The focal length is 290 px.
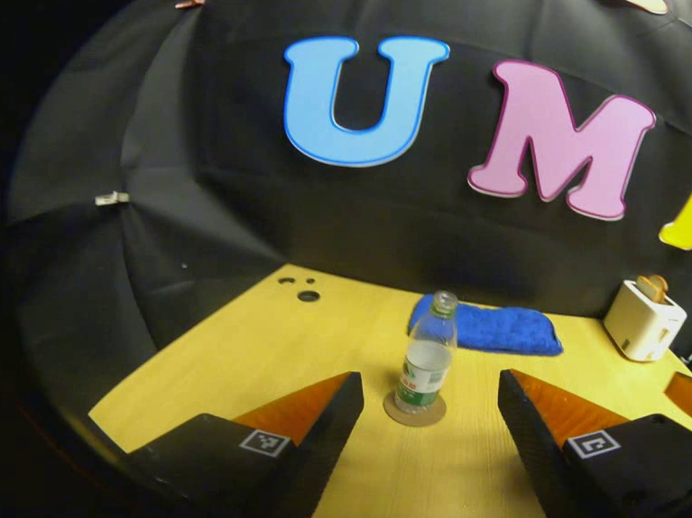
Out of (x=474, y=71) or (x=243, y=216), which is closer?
(x=474, y=71)

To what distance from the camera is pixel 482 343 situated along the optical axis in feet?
1.731

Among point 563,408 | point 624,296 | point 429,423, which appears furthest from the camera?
point 624,296

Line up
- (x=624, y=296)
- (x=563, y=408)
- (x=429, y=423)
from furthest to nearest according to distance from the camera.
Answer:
(x=624, y=296) > (x=429, y=423) > (x=563, y=408)

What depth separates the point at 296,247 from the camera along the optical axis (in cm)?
74.8

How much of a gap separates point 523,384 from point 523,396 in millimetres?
14

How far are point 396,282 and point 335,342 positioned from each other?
0.239 meters

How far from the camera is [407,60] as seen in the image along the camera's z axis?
425 millimetres

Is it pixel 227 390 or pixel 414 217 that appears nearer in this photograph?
pixel 227 390

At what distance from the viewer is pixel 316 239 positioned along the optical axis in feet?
2.335

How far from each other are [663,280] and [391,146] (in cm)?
74.9

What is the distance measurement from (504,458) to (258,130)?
0.842 meters

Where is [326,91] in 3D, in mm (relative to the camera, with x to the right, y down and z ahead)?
(-70, -377, 505)

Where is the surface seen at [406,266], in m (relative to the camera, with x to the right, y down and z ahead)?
(0.139, 0.019, 0.666)

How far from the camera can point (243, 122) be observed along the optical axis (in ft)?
1.979

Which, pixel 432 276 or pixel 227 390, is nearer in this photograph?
pixel 227 390

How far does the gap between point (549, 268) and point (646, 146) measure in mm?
407

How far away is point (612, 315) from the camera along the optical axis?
1.682 feet

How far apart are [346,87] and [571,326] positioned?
2.781 feet

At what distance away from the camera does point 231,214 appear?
2.486 ft

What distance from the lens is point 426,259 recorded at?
638mm

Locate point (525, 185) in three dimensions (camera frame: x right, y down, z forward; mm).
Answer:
(334, -163, 464)

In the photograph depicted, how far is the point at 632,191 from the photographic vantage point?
371mm
